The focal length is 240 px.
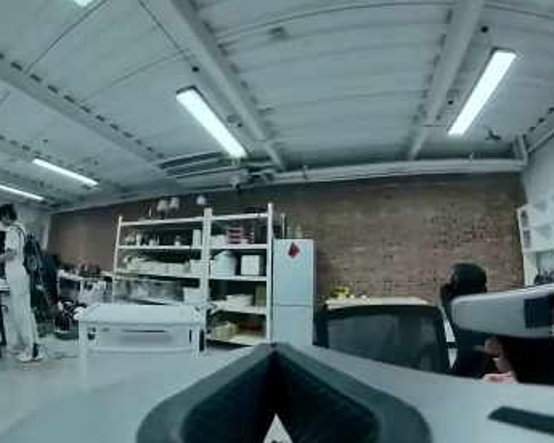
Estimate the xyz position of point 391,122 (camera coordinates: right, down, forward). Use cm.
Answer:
(140.3, -121.4, 271.5)

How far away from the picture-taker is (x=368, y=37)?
5.246 ft

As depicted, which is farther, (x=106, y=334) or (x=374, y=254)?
(x=374, y=254)

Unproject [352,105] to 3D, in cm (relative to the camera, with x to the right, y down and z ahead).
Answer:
(83.1, -127.8, 245.7)

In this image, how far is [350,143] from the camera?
3235 millimetres

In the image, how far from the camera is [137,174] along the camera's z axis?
4164mm

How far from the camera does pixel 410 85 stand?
6.802 ft

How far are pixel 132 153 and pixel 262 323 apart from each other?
3.079 meters

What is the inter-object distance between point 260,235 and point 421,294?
7.850 feet

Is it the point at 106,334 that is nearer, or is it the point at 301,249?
the point at 106,334

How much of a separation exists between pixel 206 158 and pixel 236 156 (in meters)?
0.625

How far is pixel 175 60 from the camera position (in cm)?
182.9

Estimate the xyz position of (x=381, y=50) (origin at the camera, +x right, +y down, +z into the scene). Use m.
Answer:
(0.885, -1.443, 1.713)

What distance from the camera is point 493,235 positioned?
282.3cm

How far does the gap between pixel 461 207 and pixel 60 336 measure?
5.880 meters

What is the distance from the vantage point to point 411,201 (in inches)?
128.85

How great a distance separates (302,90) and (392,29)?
102.6cm

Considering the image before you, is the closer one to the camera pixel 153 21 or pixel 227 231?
pixel 153 21

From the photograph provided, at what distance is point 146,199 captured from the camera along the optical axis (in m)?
4.505

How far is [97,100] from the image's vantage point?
2.188 meters

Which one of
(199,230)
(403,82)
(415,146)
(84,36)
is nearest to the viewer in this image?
(84,36)

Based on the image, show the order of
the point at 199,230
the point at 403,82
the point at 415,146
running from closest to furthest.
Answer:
1. the point at 403,82
2. the point at 415,146
3. the point at 199,230

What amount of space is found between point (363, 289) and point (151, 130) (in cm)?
362.0
